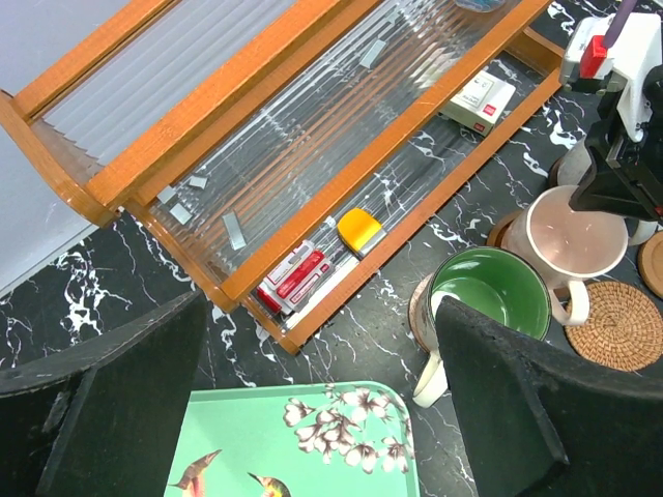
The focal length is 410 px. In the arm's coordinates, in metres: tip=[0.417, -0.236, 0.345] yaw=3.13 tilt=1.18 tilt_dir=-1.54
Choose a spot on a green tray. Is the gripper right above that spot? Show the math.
Green tray: pixel (321, 440)
Where the gripper would land: (348, 355)
Error right in the image ≈ -0.029 m
Error up in the image ≈ -0.089 m
Image right, in the arm's axes = (cos(yaw), sin(yaw)) = (cos(3.13), sin(3.13)) = (-1.000, 0.012)
Image up, in the arm's axes = (-sin(yaw), cos(yaw)) = (-0.012, -1.000)
Move = error right × image right + error up × image up = -0.029 × (-1.000, 0.012) + (-0.089) × (-0.012, -1.000) = (0.030, 0.089) m
New position = tip + move = (0.417, -0.236) + (0.030, 0.089) = (0.447, -0.147) m
Length of the move = √(0.030² + 0.089²) = 0.094 m
Lined up (within 0.02 m)? 0.094 ≥ 0.02, so no
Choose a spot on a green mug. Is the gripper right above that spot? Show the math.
Green mug: pixel (489, 279)
Where the gripper would land: (348, 355)
Error right in the image ≈ 0.146 m
Error up in the image ≈ 0.073 m
Image right, in the arm's axes = (cos(yaw), sin(yaw)) = (cos(3.13), sin(3.13)) = (-1.000, 0.012)
Image up, in the arm's axes = (-sin(yaw), cos(yaw)) = (-0.012, -1.000)
Move = error right × image right + error up × image up = 0.146 × (-1.000, 0.012) + 0.073 × (-0.012, -1.000) = (-0.147, -0.071) m
New position = tip + move = (0.417, -0.236) + (-0.147, -0.071) = (0.270, -0.307) m
Length of the move = √((-0.147)² + (-0.071)²) = 0.163 m
Lined up (within 0.02 m)? 0.163 ≥ 0.02, so no
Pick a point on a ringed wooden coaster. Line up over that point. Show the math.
Ringed wooden coaster: pixel (620, 337)
Where the gripper would land: (348, 355)
Error right in the image ≈ 0.290 m
Error up in the image ≈ 0.018 m
Image right, in the arm's axes = (cos(yaw), sin(yaw)) = (cos(3.13), sin(3.13)) = (-1.000, 0.012)
Image up, in the arm's axes = (-sin(yaw), cos(yaw)) = (-0.012, -1.000)
Move = error right × image right + error up × image up = 0.290 × (-1.000, 0.012) + 0.018 × (-0.012, -1.000) = (-0.290, -0.015) m
New position = tip + move = (0.417, -0.236) + (-0.290, -0.015) = (0.127, -0.251) m
Length of the move = √((-0.290)² + (-0.015)²) = 0.290 m
Lined up before moving (within 0.02 m)? 0.290 ≥ 0.02, so no
